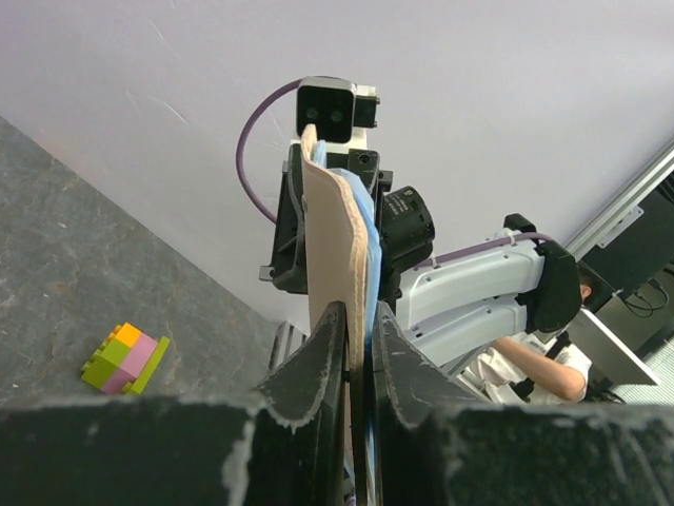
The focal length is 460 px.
Taking depth into account, the point at (110, 192) and the point at (97, 378) are 0.412 m apart.
The distance from the camera to the point at (112, 54) is 0.697 m.
The distance from the camera to the point at (272, 162) comes out to 0.746 m.
The point at (184, 82) sits 0.710 m from the camera.
Relative to the camera, the point at (258, 183) is deeper than the point at (97, 378) by 0.332 m.
